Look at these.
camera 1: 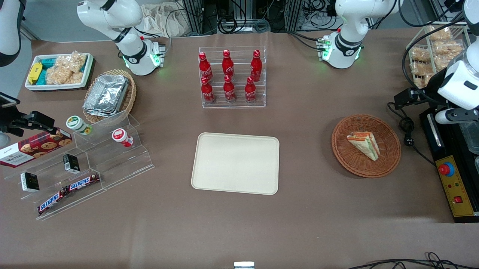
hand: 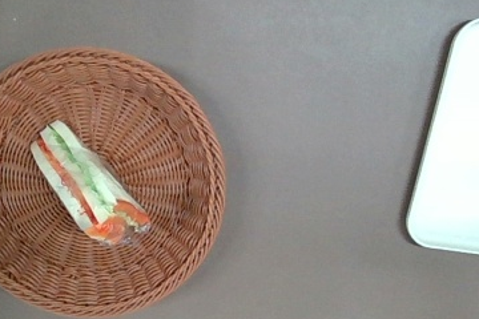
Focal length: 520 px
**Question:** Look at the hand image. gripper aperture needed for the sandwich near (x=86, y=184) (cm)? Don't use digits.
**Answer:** Six centimetres.

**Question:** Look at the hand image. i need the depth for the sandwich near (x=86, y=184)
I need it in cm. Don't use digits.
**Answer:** Forty-nine centimetres.

